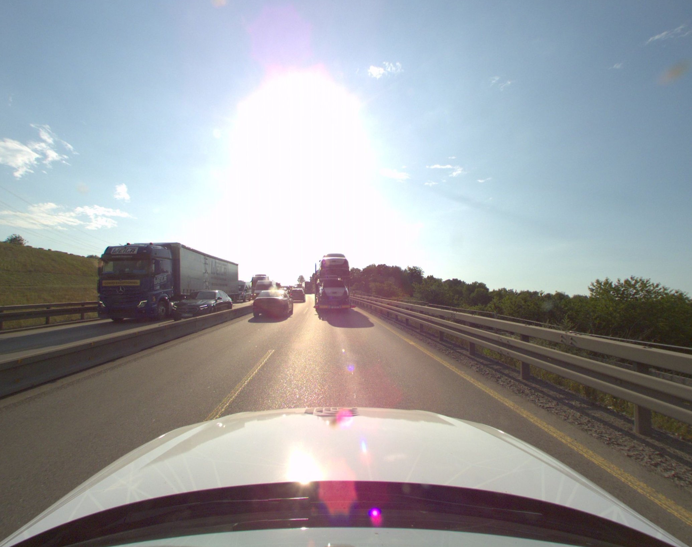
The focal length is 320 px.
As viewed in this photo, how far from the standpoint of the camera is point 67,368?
5.39 meters

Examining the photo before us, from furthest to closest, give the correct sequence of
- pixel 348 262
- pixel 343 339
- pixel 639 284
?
1. pixel 639 284
2. pixel 348 262
3. pixel 343 339

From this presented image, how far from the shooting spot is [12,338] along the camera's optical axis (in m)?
9.79

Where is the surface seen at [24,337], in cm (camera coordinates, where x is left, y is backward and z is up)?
(1065, -997, -208)

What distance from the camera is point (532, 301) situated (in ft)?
117

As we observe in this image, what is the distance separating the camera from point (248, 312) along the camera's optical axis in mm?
19178

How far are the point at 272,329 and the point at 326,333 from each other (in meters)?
2.39

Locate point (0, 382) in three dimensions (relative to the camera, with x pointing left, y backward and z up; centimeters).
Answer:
(495, -426, -154)

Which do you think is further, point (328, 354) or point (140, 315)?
point (140, 315)

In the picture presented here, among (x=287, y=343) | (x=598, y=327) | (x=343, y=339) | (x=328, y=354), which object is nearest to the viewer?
(x=328, y=354)

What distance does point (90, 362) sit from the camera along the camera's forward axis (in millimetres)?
5935

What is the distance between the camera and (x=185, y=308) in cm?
1500

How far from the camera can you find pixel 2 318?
10.9 meters

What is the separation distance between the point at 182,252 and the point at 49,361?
13546 mm

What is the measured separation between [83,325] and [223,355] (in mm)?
10698

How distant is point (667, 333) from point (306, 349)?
3725 centimetres

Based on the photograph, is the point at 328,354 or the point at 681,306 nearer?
the point at 328,354

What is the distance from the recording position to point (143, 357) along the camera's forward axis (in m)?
6.94

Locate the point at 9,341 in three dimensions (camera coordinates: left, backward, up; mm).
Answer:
(10348, -9202, -2043)

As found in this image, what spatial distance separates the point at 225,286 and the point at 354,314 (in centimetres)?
1287

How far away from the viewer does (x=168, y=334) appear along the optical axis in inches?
362

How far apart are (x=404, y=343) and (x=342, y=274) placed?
601 inches
